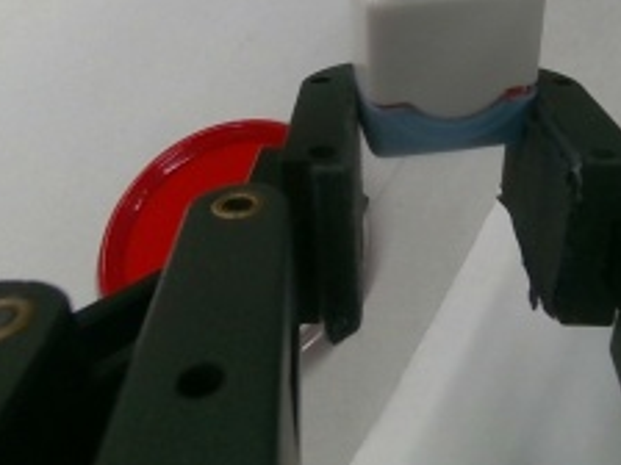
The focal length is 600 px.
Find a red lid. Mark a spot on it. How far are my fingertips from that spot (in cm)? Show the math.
Where the fingertips would meet: pixel (420, 148), depth ≈ 10.8 cm
Red lid: pixel (209, 164), depth ≈ 18.7 cm
Forward = object depth - fingertip depth = 18.7 - 10.8 = 7.9 cm
Right of the fingertips ≈ -6.2 cm
Down from the fingertips ≈ 0.1 cm
Total distance = sqrt(forward^2 + right^2 + down^2) = sqrt(7.9^2 + (-6.2)^2 + 0.1^2) = 10.0 cm
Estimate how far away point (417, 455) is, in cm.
14.2
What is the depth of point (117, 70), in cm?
24.0
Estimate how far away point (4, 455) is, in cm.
4.8
